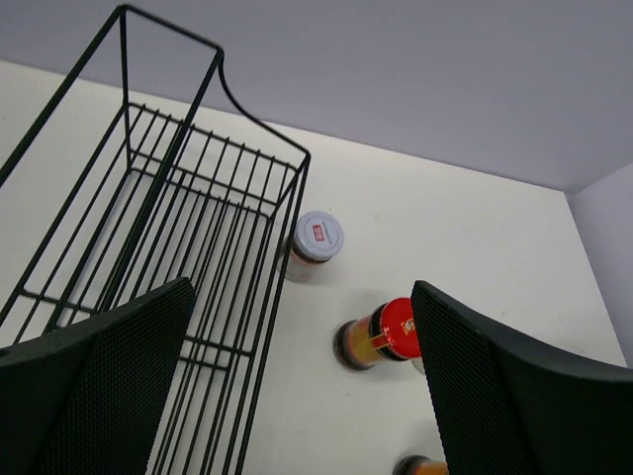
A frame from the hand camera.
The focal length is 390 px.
Estimate, in the real 3D scene, the distance from the spot at column 367, row 308 to the spot at column 413, row 35. In centimeters, please. Round it. Answer: 37 cm
Estimate, in the real 3D scene, the distance from the spot at column 443, row 329 to the spot at column 208, row 330. In centimeters, please. Round it. Answer: 39 cm
Estimate, in the real 3D scene, the distance from the spot at column 268, row 440 to the spot at column 58, row 32. In centimeters, please. Round it. Answer: 55 cm
Distance to the spot at column 627, row 297 exceeds distance to the spot at column 443, row 329 by how much? In centimeters, please. Round it. Answer: 65 cm
How far into the scene is the spot at column 367, row 308, counting from the camera? In centimeters, please. Round it. Answer: 56 cm
